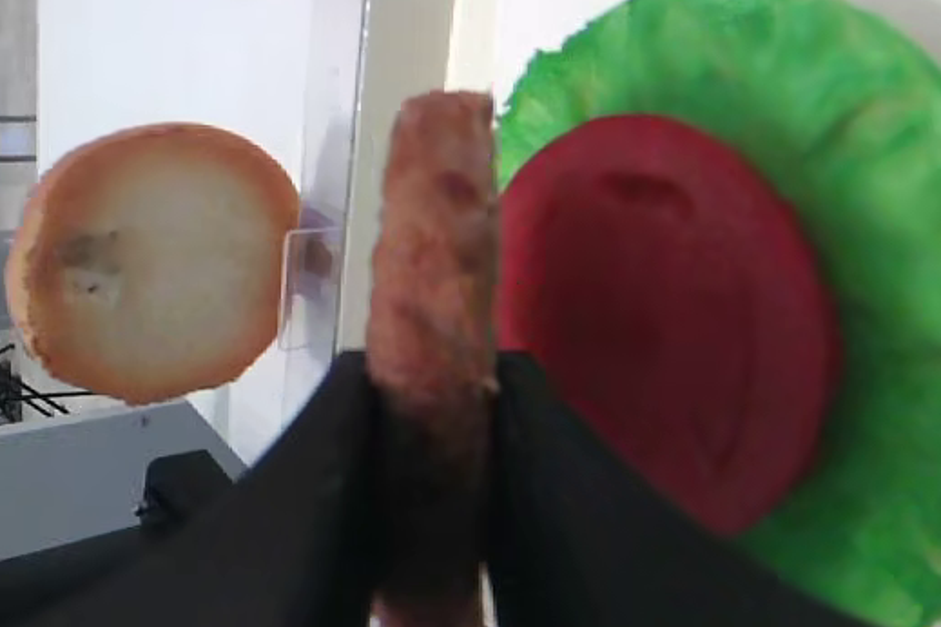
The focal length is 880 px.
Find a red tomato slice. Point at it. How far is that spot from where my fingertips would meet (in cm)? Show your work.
Where the fingertips would meet: at (431, 409), depth ≈ 12.2 cm
Red tomato slice: at (660, 290), depth ≈ 15.2 cm
Forward = object depth − fingertip depth = 15.2 − 12.2 = 3.0 cm
Right of the fingertips ≈ 3.9 cm
Down from the fingertips ≈ -1.4 cm
Total distance = √(forward² + right² + down²) = √(3.0² + 3.9² + (-1.4)²) = 5.1 cm
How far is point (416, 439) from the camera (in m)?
0.10
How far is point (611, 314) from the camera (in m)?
0.16
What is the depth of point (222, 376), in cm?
30.5
